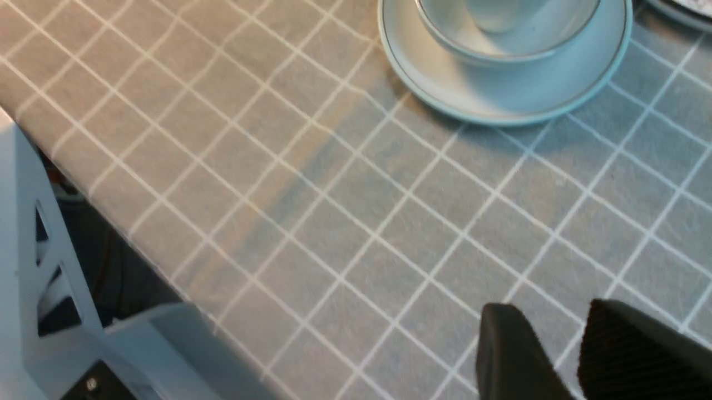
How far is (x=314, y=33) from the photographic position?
403 mm

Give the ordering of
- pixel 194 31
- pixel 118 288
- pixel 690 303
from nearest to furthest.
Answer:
1. pixel 690 303
2. pixel 194 31
3. pixel 118 288

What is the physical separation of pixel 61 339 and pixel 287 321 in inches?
11.92

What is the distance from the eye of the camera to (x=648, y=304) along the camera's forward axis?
331 mm

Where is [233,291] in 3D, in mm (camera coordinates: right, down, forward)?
(-93, 58, 357)

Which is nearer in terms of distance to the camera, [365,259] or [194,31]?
[365,259]

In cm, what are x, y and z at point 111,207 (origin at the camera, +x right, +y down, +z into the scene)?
(-19.1, -0.2, 38.1)

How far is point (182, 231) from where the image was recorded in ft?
1.218

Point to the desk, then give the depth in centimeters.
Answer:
(334, 223), 36.3 centimeters

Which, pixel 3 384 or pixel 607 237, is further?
pixel 3 384

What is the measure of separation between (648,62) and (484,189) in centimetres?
15.5

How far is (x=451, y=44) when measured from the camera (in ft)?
1.103

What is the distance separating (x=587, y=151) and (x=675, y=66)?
0.306ft

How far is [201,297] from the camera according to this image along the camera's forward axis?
357mm

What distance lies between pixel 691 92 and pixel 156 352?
607 millimetres

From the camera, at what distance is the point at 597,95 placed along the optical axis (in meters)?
0.370

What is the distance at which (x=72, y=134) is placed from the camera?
39.9 centimetres

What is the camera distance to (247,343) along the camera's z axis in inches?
13.64
